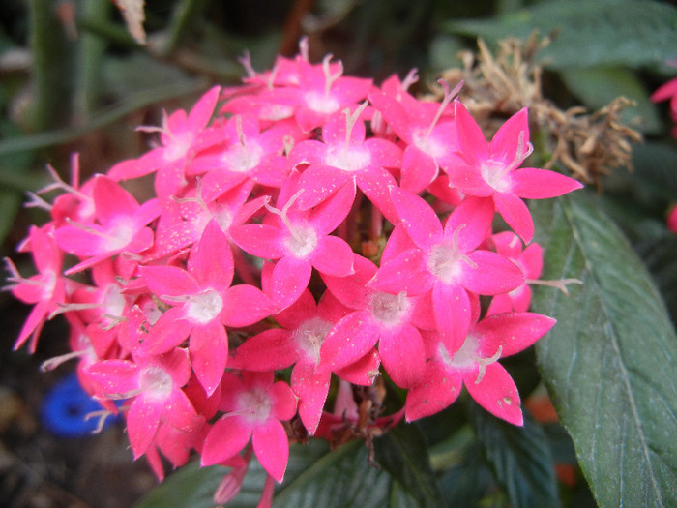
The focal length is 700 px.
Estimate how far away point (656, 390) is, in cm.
8.9
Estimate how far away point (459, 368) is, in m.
0.079
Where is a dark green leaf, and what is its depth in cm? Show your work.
Pixel: (337, 481)
Edge pixels: (276, 493), (388, 474)
Span in pixels = sqrt((388 - 276)^2 + (493 - 474)^2) = 114 px
Real span ≈ 1.7 cm
Depth = focal length * real span / span in pixels = 700 * 1.7 / 114 = 10.4 cm
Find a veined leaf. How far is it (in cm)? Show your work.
Pixel: (186, 488)
Edge pixels: (134, 506), (227, 471)
Span in pixels = sqrt((227 - 134)^2 + (506 - 471)^2) = 99 px
Real span ≈ 1.5 cm
Depth = focal length * real span / span in pixels = 700 * 1.5 / 99 = 10.6 cm
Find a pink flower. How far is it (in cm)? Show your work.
Pixel: (202, 306)
Edge pixels: (208, 393), (214, 221)
Span in pixels = sqrt((214 - 208)^2 + (393 - 221)^2) = 172 px
Real span ≈ 1.8 cm
Depth = focal length * real span / span in pixels = 700 * 1.8 / 172 = 7.3 cm
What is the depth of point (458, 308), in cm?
7.3
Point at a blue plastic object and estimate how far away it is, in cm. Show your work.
Pixel: (70, 409)
Edge pixels: (52, 387), (90, 433)
Span in pixels = sqrt((90 - 52)^2 + (433 - 387)^2) = 60 px
Real span ≈ 1.6 cm
Depth = focal length * real span / span in pixels = 700 * 1.6 / 60 = 18.7 cm
